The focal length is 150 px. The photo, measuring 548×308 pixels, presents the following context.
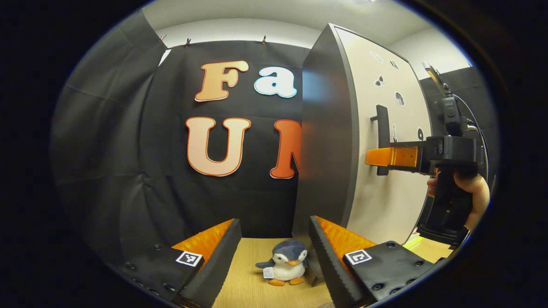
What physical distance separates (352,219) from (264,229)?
0.540 metres

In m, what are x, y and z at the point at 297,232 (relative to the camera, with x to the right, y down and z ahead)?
(0.084, 0.320, 0.464)

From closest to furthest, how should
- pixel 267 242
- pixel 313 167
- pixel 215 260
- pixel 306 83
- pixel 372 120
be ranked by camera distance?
pixel 215 260 < pixel 372 120 < pixel 313 167 < pixel 306 83 < pixel 267 242

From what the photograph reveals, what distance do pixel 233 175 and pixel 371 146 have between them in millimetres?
547

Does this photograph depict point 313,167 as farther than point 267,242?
No

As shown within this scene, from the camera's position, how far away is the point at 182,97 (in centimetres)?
62.2

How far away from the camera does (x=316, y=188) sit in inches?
14.82

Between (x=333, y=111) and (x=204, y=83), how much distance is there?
66.8cm

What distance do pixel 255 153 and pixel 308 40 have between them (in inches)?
40.11

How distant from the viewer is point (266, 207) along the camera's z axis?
0.647m

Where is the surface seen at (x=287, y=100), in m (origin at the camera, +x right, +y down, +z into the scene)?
(0.065, -0.297, 0.690)

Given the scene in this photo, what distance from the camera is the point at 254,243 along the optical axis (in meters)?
0.583

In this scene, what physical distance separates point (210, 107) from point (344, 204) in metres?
0.681

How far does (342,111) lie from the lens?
10.70 inches

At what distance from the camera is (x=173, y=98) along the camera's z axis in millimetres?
613

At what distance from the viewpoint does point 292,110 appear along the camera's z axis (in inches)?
26.81

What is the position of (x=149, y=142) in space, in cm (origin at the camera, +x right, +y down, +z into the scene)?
(-60.4, -6.0, 54.6)

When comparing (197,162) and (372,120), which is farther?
(197,162)

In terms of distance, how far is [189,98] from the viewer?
62.6 centimetres

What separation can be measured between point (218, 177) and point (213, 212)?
0.209 metres

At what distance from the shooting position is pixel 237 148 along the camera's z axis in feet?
2.078

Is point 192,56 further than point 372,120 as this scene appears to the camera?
Yes

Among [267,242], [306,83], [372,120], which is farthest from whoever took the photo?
[267,242]
